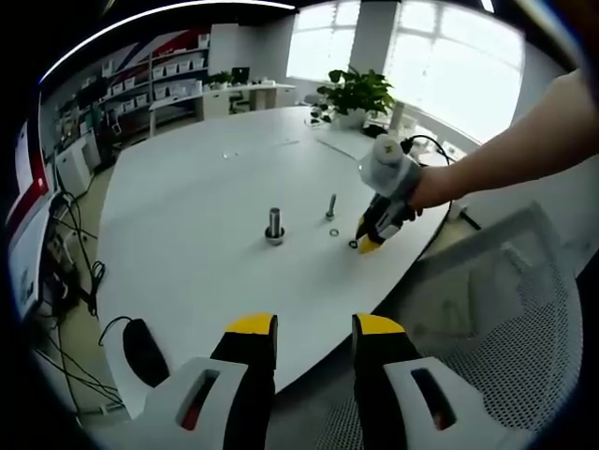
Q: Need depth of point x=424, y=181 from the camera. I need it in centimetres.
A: About 24.3 cm
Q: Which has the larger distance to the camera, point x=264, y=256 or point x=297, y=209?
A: Point x=297, y=209
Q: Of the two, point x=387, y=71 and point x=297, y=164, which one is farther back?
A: Point x=387, y=71
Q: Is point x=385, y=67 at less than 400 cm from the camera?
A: Yes
